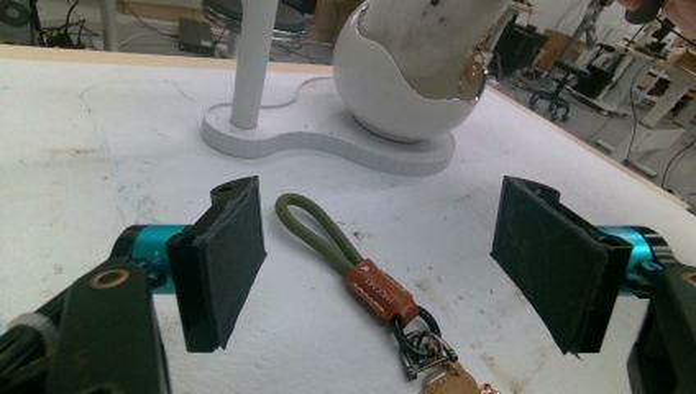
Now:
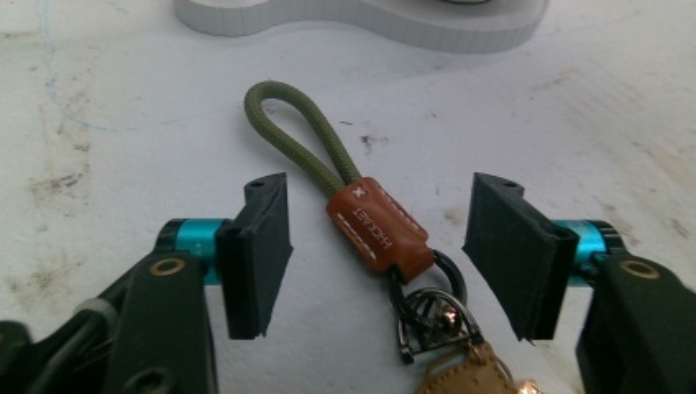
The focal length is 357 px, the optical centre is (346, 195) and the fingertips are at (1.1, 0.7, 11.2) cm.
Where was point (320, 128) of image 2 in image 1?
[330, 226]
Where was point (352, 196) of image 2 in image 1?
[361, 271]
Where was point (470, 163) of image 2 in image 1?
[426, 251]
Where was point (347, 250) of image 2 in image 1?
[362, 308]
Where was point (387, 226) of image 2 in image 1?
[387, 289]
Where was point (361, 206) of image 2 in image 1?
[369, 277]
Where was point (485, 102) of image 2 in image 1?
[427, 210]
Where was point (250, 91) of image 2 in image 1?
[278, 200]
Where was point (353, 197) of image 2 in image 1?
[362, 272]
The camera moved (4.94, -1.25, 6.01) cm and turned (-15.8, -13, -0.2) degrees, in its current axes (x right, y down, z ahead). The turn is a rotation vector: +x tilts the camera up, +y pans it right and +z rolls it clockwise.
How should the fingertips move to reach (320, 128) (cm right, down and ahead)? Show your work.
Same point in image 1: (330, 226)
Lens distortion: small
Corrected for the turn = (330, 226) rotated by (15.8, 13, 0.2) degrees = (413, 126)
Shift in x = 413 − 320 = 93 px
Pixels from centre = 413 − 346 = 67 px
Depth = (focal length × move right − pixels from centre × move ahead) / shift = (357 × 4.94 − 67 × 6.01) / 93 = (1763.58 − 402.67) / 93 = 1360.91 / 93 = 14.6 cm
Right of the camera = (x − centre x) × depth / focal length = (320 − 346) × 14.6 / 357 = -1.1 cm
Down from the camera = (y − centre y) × depth / focal length = (128 − 195) × 14.6 / 357 = -2.7 cm
Offset = (right, down, depth) − fingertips = (-1.1, -2.7, 14.6) − (1.1, 0.7, 11.2) = (-2.2, -3.4, 3.4) cm
Is that point where the fingertips would close? no
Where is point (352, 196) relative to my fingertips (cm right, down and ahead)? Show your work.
Same point in image 1: (361, 271)
Lens distortion: small
Corrected for the turn = (361, 271) rotated by (15.8, 13, 0.2) degrees = (444, 172)
Shift in x = 444 − 352 = 92 px
Pixels from centre = 444 − 346 = 98 px
Depth = (focal length × move right − pixels from centre × move ahead) / shift = (357 × 4.94 − 98 × 6.01) / 92 = (1763.58 − 588.98) / 92 = 1174.6 / 92 = 12.8 cm
Right of the camera = (x − centre x) × depth / focal length = (352 − 346) × 12.8 / 357 = 0.2 cm
Down from the camera = (y − centre y) × depth / focal length = (196 − 195) × 12.8 / 357 = 0.0 cm
Offset = (right, down, depth) − fingertips = (0.2, 0.0, 12.8) − (1.1, 0.7, 11.2) = (-0.9, -0.7, 1.6) cm
Is that point where the fingertips would close? no
